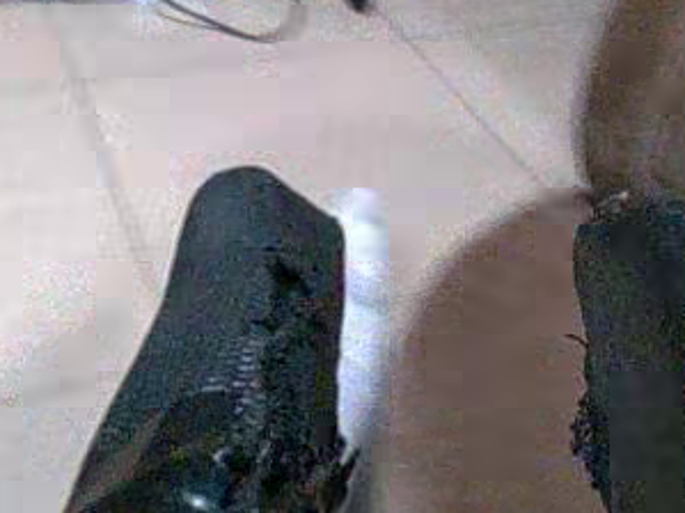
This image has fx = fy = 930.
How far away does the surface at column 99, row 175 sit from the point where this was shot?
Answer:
I'd say 1.235 m.
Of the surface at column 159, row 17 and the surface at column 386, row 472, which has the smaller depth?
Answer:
It looks like the surface at column 386, row 472 is nearer.
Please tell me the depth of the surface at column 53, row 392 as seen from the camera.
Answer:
Somewhere near 0.992 m.
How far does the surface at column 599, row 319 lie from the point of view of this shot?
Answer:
Around 0.088 m.
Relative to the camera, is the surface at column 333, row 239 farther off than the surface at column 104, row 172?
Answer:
no
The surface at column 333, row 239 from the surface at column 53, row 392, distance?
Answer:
Just about 0.950 m.
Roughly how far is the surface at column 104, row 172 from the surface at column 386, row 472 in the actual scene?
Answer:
Just about 0.812 m.
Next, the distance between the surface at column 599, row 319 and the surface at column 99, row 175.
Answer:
Straight line: 1.202 m.
